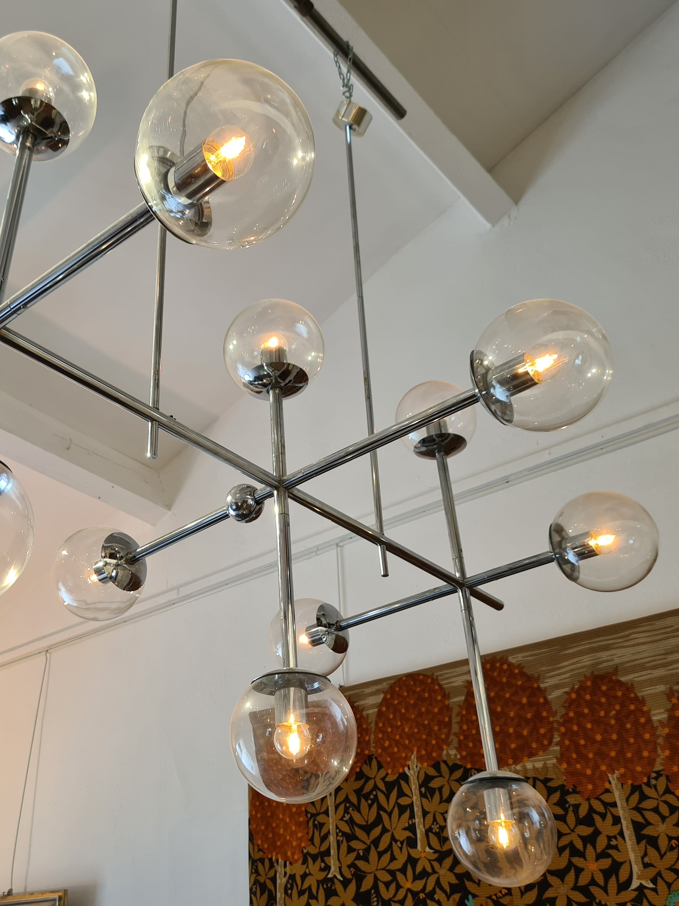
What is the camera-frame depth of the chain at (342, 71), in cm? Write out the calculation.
Opposite edges: (348, 42), (348, 100)
Real span across the view ~ 13.0 cm
Apparent span = 100 - 42 = 58 px
Focal length ~ 910 px
Distance = focal length * real span / apparent span = 910 * 13.0 / 58 = 204.0 cm
